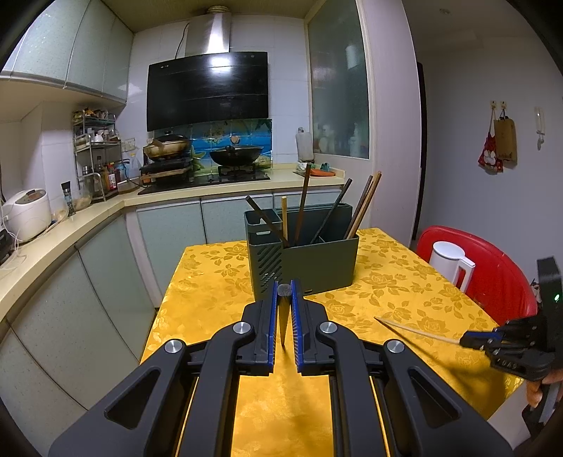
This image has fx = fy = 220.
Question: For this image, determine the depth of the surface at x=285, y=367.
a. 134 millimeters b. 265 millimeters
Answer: b

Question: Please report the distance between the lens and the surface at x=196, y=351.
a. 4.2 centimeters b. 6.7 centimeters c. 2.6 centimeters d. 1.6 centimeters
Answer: b

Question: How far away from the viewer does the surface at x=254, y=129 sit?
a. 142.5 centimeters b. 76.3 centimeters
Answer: a

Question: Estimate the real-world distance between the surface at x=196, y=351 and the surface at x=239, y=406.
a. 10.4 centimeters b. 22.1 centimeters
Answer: b

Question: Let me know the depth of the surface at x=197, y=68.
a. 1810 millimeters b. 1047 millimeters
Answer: b

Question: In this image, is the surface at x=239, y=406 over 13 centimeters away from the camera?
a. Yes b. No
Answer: a

